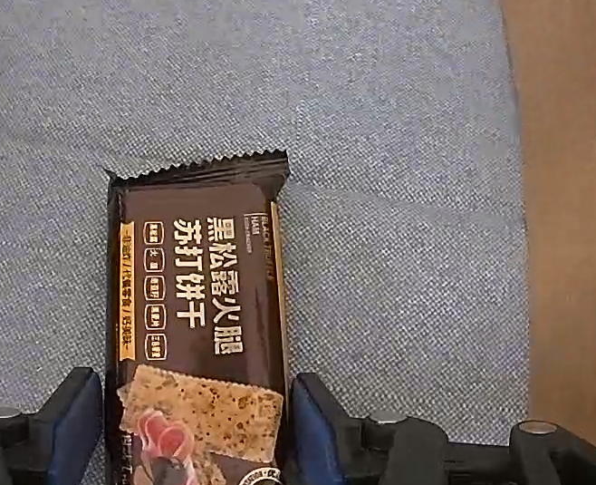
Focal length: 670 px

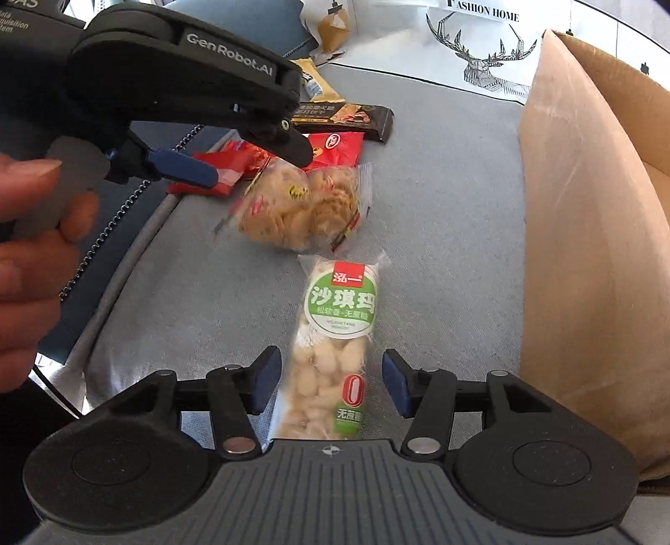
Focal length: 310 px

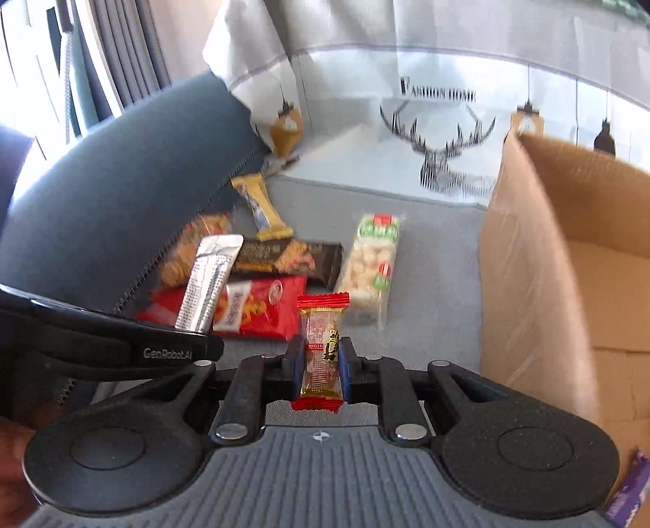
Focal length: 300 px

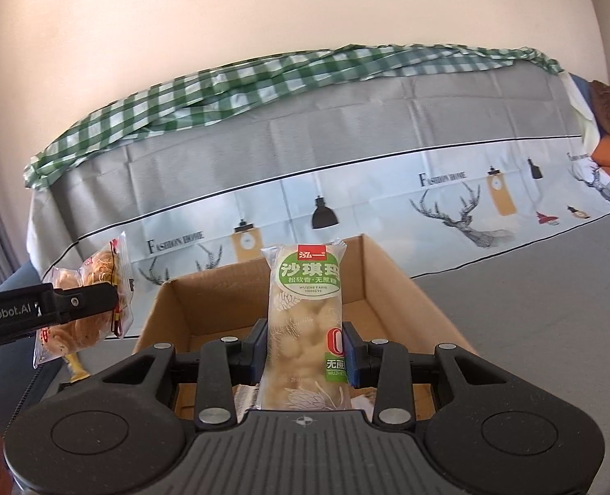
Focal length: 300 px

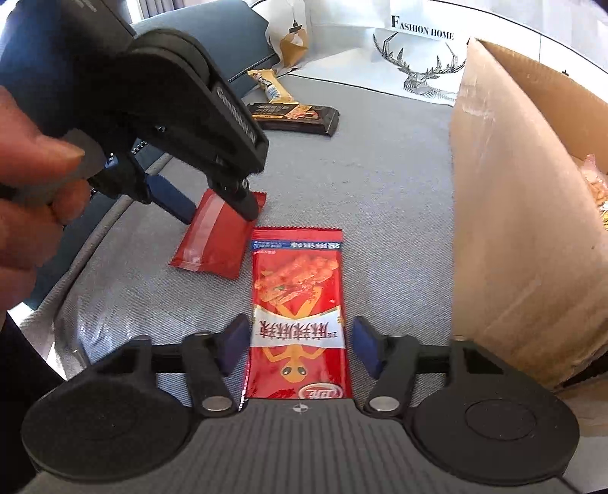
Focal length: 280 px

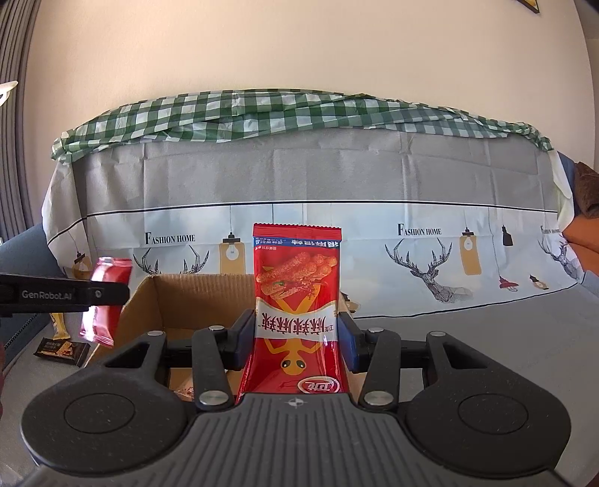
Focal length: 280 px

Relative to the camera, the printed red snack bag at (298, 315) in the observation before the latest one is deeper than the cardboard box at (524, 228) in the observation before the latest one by 5.1 cm.
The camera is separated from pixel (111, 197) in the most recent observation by 56.7 cm.
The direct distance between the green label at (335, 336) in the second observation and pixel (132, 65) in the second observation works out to 13.1 cm.
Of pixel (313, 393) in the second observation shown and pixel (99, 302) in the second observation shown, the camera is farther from pixel (99, 302) in the second observation shown.
